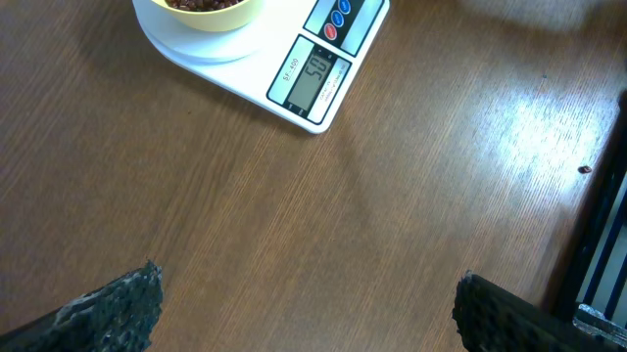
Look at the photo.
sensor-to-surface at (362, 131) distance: 11.9 inches
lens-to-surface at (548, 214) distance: 11.8 inches
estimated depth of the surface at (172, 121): 11.8 inches
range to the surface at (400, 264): 11.4 inches
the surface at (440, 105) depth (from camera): 12.1 inches
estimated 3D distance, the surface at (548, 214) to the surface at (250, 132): 11.5 inches
